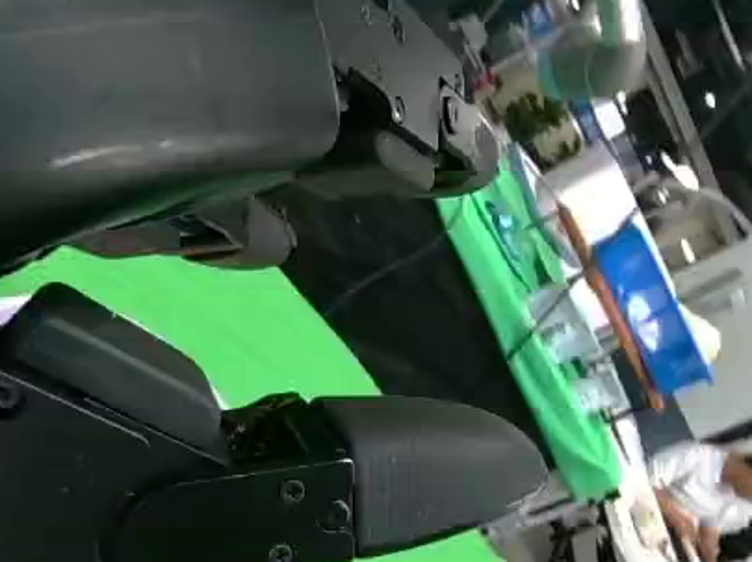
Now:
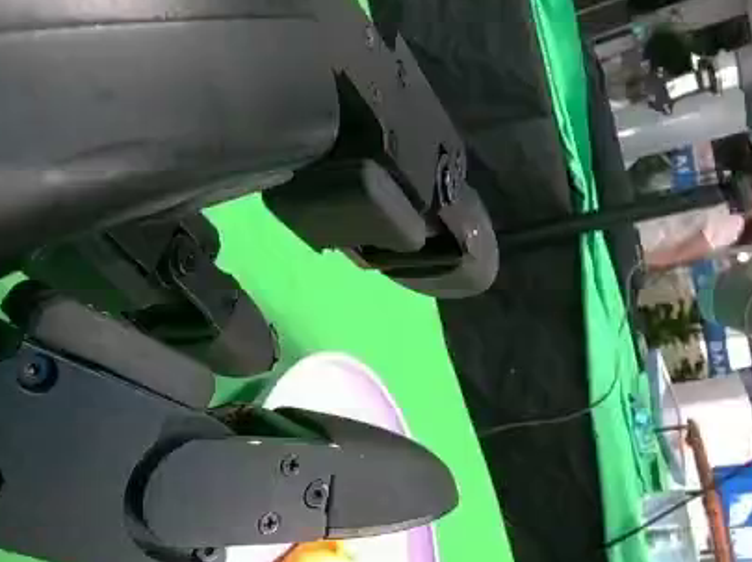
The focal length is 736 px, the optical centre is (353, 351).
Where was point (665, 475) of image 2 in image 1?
[555, 265]
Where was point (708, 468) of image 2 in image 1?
[586, 247]
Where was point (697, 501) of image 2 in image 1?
[580, 284]
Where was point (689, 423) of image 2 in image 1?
[561, 209]
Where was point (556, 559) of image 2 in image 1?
[464, 388]
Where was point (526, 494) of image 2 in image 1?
[414, 337]
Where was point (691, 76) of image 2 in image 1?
out of view
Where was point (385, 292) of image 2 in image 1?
hidden
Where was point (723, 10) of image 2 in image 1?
out of view
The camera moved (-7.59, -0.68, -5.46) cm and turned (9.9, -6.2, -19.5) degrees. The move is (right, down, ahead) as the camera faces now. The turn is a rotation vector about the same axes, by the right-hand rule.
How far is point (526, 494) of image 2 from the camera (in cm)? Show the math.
Same point in image 1: (414, 337)
Lens distortion: small
Without the rotation = (414, 337) rotated by (-9.9, 6.2, 19.5) degrees = (475, 499)
Parallax in x = 475 - 526 = -51 px
Pixels from centre = 475 - 353 = 122 px
Depth = (focal length * move right - pixels from centre * move ahead) / parallax = (736 * (-7.59) - 122 * (-5.46)) / (-51) = (-5586.24 - (-666.12)) / (-51) = -4920.12 / (-51) = 96.5 cm
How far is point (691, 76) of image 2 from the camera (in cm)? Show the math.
Same point in image 1: out of view, so can't triangulate
Depth: about 138.0 cm
